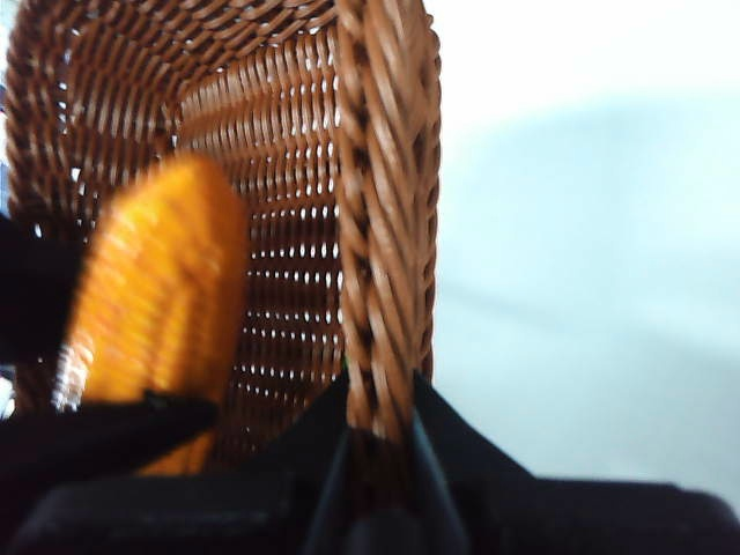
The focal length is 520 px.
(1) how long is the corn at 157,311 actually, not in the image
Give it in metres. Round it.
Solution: About 0.08 metres.
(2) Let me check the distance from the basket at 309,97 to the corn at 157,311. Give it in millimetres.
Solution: ~97 millimetres
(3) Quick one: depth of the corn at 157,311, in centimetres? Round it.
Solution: That's 16 centimetres.
